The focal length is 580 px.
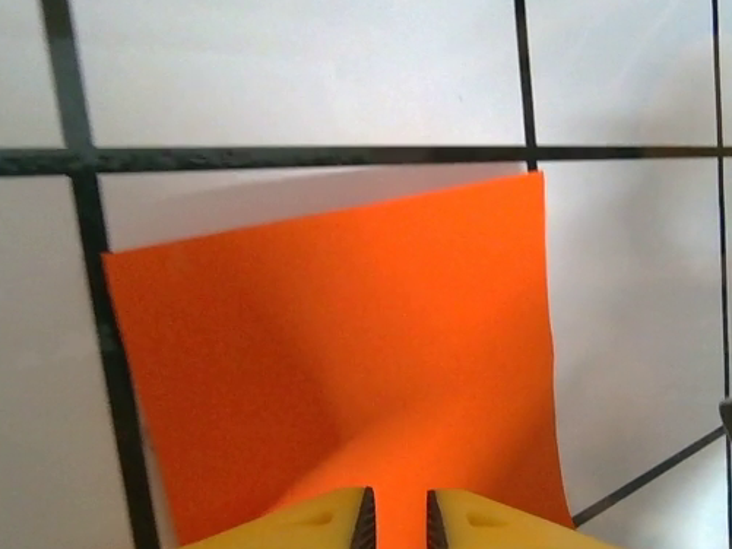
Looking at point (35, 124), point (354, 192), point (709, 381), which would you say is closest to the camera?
point (35, 124)

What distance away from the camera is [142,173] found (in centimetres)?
9.2

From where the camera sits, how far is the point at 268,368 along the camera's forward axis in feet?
0.339

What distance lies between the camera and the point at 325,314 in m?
0.110

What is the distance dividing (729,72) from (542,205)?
11.4 cm

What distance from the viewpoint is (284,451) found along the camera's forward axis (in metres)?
0.105

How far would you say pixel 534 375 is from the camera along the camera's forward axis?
143mm

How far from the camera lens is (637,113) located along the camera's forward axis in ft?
0.551

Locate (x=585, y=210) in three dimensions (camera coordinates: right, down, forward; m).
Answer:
(0.059, -0.017, 0.154)

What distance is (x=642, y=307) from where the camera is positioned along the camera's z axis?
0.560 feet

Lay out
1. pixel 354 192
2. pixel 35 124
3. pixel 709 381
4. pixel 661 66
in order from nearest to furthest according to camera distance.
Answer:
1. pixel 35 124
2. pixel 354 192
3. pixel 661 66
4. pixel 709 381

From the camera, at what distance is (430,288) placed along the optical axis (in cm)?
12.4

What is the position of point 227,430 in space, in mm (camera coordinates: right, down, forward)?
(-24, 27, 99)

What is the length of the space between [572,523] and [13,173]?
0.495 ft

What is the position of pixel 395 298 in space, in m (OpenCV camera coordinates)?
(0.006, 0.005, 0.119)

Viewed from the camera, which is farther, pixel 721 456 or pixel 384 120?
pixel 721 456

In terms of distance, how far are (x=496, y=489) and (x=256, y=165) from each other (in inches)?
3.66

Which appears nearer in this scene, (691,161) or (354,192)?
(354,192)

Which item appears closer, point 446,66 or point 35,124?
point 35,124

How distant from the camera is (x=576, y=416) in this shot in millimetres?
153

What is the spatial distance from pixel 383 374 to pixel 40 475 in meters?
0.061

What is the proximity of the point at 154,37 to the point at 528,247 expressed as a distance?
3.63 inches
